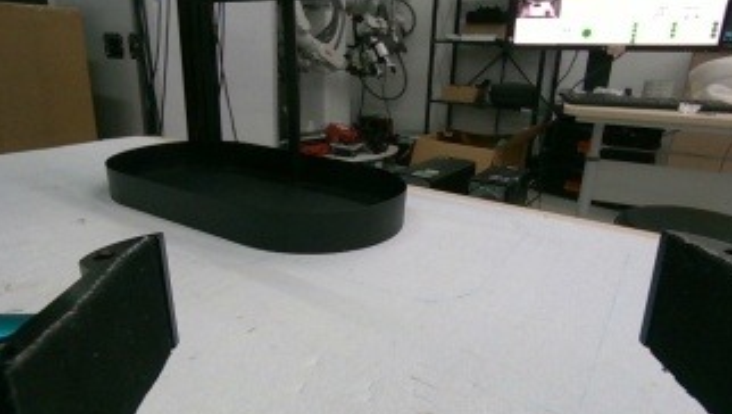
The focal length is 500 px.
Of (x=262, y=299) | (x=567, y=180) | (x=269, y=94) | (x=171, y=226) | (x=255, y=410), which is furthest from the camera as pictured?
(x=567, y=180)

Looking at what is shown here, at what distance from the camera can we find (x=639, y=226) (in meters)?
1.00

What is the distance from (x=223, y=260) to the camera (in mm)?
322

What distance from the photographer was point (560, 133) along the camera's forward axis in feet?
8.95

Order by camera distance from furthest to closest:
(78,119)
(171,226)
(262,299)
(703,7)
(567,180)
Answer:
(567,180), (78,119), (703,7), (171,226), (262,299)

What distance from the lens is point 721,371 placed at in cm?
7.7

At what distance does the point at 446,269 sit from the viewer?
319 mm

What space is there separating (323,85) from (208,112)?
5.884 feet

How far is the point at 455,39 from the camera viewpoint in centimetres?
300.4

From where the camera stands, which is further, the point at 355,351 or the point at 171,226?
the point at 171,226

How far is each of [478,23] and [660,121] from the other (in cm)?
196.6

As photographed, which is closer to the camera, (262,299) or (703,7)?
(262,299)

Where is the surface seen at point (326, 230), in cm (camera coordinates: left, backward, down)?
(2.7, -33.2, 1.6)

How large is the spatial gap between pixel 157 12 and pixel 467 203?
4.463 ft

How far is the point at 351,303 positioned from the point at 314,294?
2.3 cm

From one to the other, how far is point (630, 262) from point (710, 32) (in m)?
1.46

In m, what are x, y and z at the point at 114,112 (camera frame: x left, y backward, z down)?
(1.038, -2.029, -0.389)

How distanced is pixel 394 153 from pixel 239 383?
3.11 metres

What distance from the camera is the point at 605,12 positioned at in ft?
5.02

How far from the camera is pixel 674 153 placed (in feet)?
6.69

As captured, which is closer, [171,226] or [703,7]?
[171,226]

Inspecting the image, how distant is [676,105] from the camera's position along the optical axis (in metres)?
1.36

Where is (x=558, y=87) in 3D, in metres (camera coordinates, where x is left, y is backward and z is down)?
(-1.142, -3.000, -0.708)
